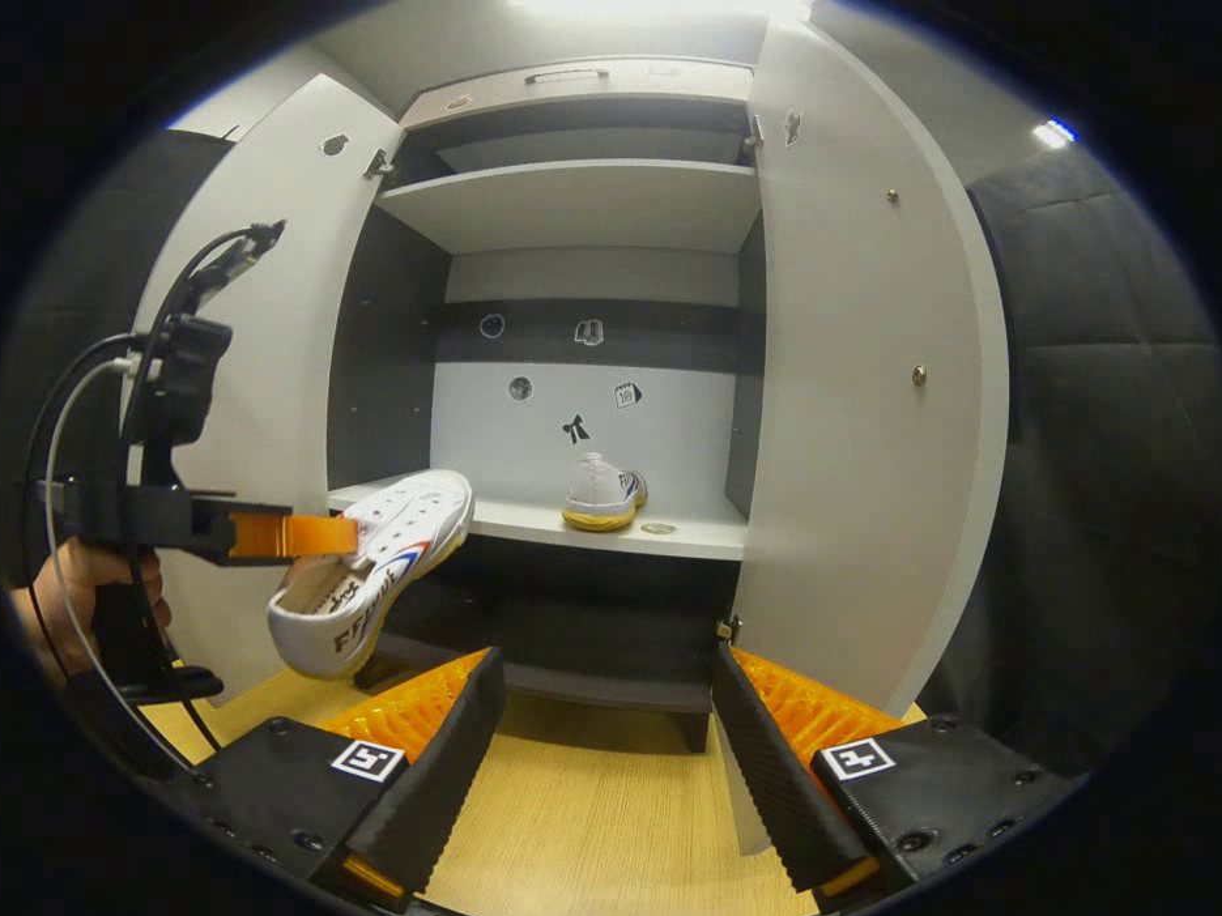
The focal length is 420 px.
the white shoe at (604, 491) width: 2.7 inches.
depth reading for the white shoe at (604, 491): 14.6 inches.
